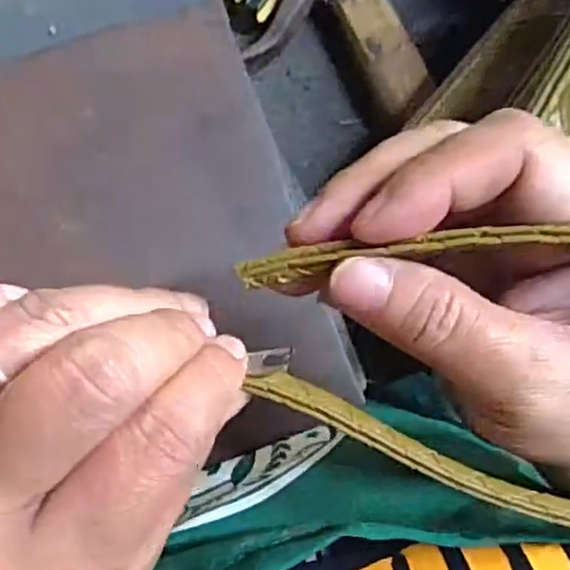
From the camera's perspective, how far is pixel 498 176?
6.09 inches

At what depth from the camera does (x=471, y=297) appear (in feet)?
0.530

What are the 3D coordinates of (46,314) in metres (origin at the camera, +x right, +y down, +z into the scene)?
(-0.048, 0.007, 0.146)

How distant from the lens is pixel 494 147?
0.155 metres

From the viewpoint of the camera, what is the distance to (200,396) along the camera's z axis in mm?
145

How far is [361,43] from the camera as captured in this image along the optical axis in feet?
1.278

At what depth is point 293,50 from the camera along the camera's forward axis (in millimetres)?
411

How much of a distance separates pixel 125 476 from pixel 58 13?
0.846ft

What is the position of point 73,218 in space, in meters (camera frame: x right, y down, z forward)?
(-0.084, -0.023, 0.297)

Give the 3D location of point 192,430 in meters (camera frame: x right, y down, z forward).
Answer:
(-0.019, 0.030, 0.138)

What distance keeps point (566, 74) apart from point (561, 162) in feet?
0.474

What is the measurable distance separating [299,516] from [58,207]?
6.29 inches

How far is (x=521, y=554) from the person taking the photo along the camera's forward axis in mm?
188

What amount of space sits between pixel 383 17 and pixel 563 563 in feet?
0.981

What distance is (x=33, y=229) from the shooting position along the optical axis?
0.293 meters

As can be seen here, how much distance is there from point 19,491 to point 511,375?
0.349 feet

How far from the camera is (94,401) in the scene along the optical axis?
123mm
